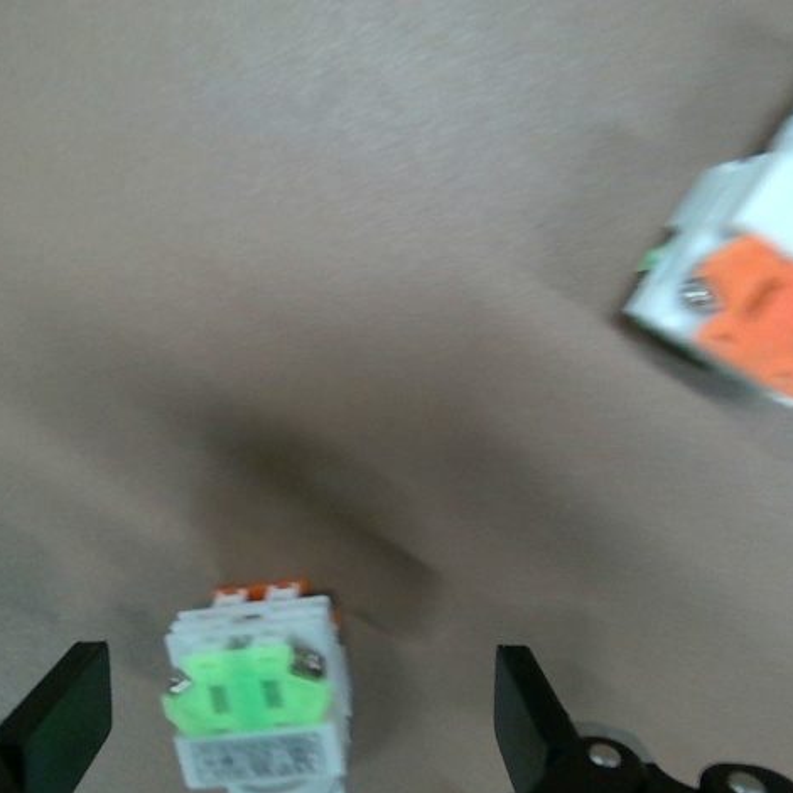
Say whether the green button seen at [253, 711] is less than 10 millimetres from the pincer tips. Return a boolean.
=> False
